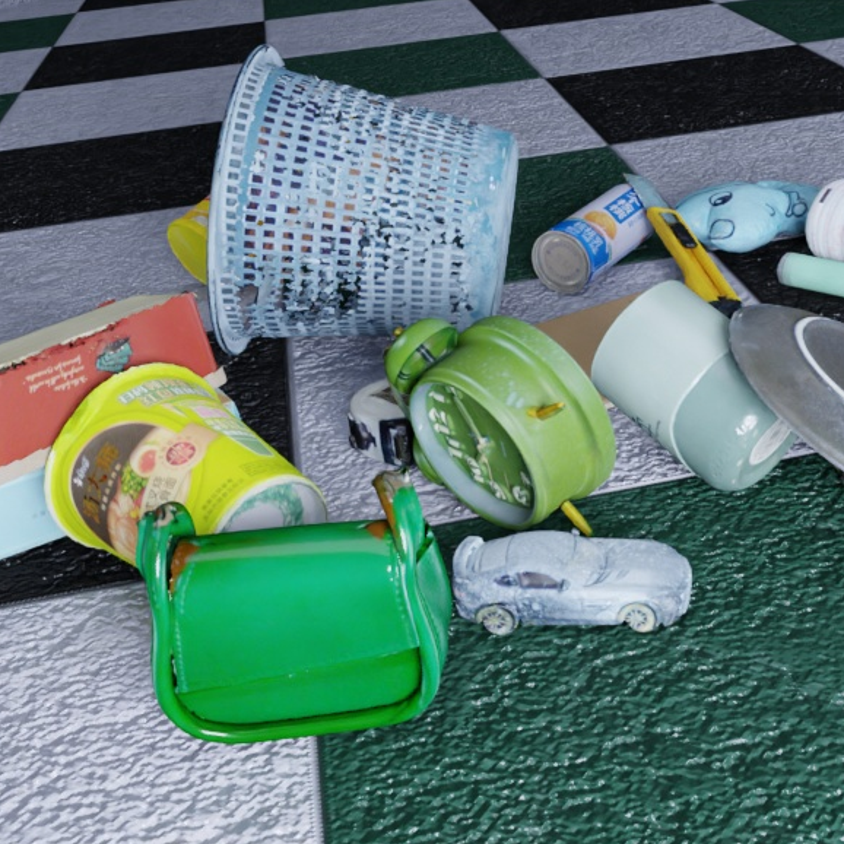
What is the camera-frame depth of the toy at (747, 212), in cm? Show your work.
Edges: (676, 205), (814, 197)
Physical span across the view ~ 11.7 cm
Apparent span = sqrt((814 - 676)**2 + (205 - 197)**2) = 138 px
Focal length ~ 1340 px
Depth = focal length * physical span / apparent span = 1340 * 11.7 / 138 = 113.6 cm
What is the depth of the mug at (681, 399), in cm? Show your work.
Edges: (617, 314), (782, 458)
Physical span across the view ~ 12.8 cm
Apparent span = sqrt((782 - 617)**2 + (458 - 314)**2) = 219 px
Depth = focal length * physical span / apparent span = 1340 * 12.8 / 219 = 78.3 cm
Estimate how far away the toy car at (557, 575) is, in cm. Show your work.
Edges: (452, 582), (693, 579)
Physical span across the view ~ 12.1 cm
Apparent span = sqrt((693 - 452)**2 + (582 - 579)**2) = 241 px
Depth = focal length * physical span / apparent span = 1340 * 12.1 / 241 = 67.3 cm
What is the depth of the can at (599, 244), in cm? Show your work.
Edges: (543, 284), (650, 200)
Physical span across the view ~ 11.2 cm
Apparent span = sqrt((650 - 543)**2 + (284 - 200)**2) = 136 px
Depth = focal length * physical span / apparent span = 1340 * 11.2 / 136 = 110.4 cm
